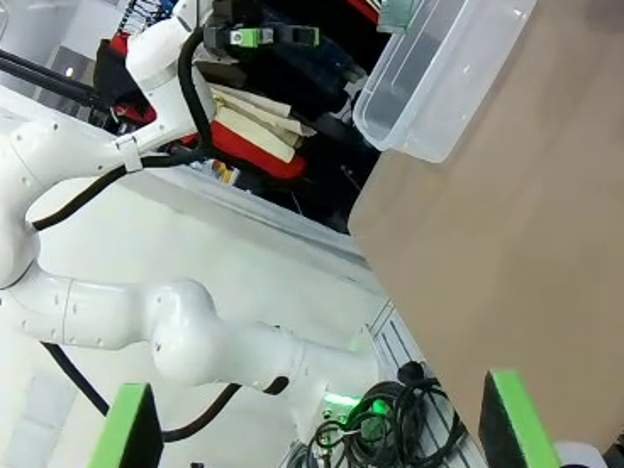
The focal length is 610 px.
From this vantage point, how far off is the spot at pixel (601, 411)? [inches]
That's 17.3 in.
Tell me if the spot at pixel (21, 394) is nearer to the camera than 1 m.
no
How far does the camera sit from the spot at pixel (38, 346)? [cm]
Maybe 207.1 cm.
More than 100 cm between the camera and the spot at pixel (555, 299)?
no
